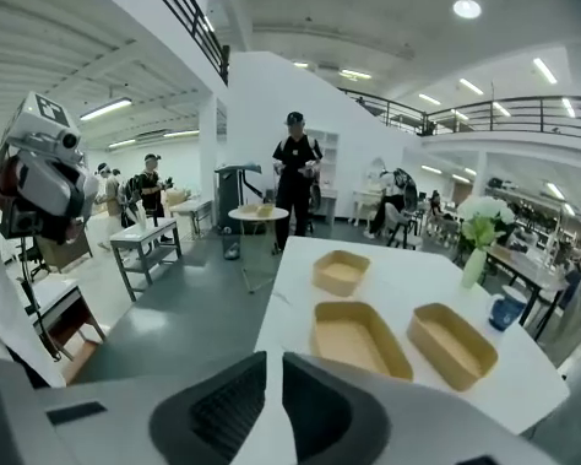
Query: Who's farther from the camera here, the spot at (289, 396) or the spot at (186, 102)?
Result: spot at (186, 102)
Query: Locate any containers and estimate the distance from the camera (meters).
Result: (360, 340), 0.27 m
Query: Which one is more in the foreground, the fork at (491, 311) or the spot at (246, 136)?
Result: Not found
